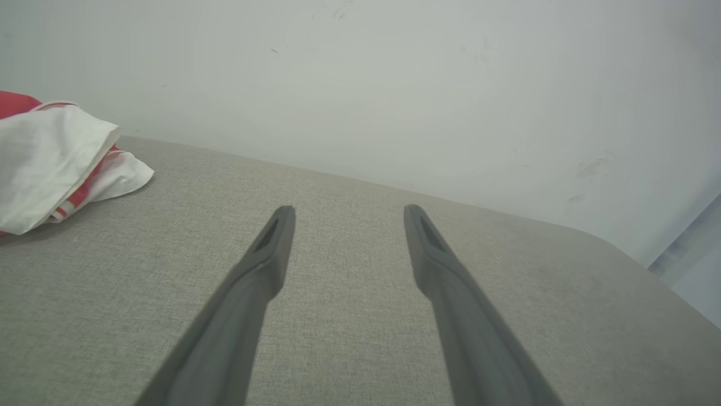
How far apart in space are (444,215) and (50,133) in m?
0.471

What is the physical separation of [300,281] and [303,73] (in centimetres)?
44.3

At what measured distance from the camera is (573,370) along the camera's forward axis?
247 mm

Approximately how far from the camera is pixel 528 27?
544mm

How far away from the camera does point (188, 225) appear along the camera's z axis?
0.273m

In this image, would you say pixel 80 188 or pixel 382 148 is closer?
pixel 80 188

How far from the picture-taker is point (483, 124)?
0.632 m

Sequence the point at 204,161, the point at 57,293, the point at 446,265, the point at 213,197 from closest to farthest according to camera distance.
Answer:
the point at 446,265, the point at 57,293, the point at 213,197, the point at 204,161

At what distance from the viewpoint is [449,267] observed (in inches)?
2.91

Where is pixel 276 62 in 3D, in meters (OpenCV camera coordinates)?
(-0.159, -0.256, 0.538)

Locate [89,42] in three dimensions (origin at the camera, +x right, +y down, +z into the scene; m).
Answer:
(-0.506, -0.285, 0.491)

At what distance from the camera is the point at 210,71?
53.4 centimetres

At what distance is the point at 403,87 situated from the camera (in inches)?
22.78

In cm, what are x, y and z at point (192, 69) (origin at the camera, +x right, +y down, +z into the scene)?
(-32.3, -24.2, 52.9)

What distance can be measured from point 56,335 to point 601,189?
1.057 m

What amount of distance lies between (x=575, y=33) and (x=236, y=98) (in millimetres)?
717

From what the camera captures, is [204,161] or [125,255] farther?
[204,161]

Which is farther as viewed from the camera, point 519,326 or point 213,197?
point 213,197

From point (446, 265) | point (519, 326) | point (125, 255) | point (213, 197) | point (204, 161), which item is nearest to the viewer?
point (446, 265)

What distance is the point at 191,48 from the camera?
1.681 ft

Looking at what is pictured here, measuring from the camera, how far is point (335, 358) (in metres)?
0.202

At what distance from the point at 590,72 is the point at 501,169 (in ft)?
0.922

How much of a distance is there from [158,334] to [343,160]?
1.650ft
